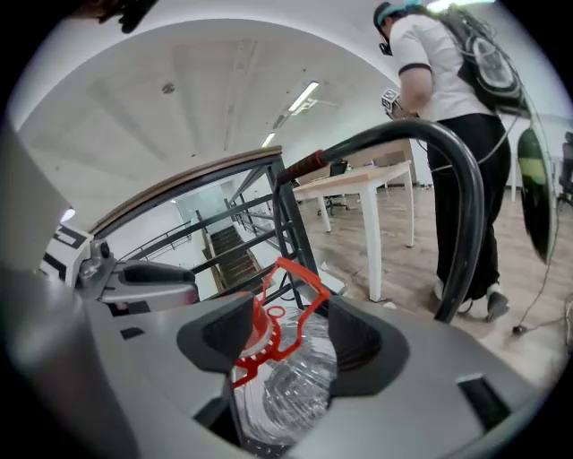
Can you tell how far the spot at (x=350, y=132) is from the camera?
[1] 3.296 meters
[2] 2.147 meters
1
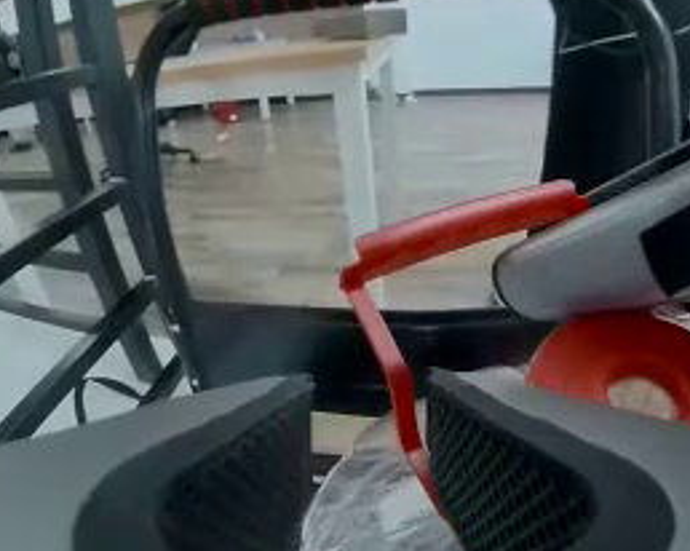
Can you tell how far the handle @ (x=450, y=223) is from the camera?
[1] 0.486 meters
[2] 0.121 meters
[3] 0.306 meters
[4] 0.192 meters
2
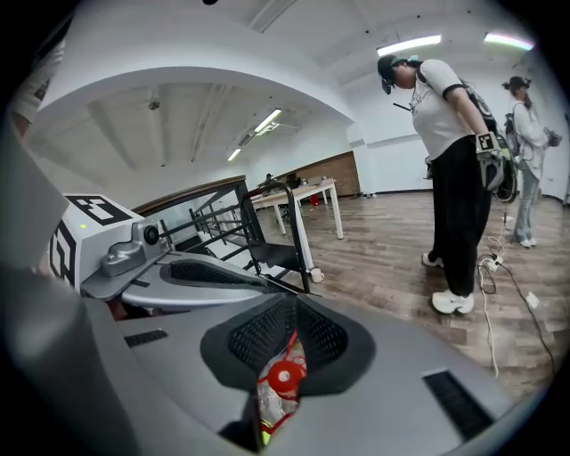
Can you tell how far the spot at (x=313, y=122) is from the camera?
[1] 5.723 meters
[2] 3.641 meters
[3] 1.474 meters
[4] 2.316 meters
2
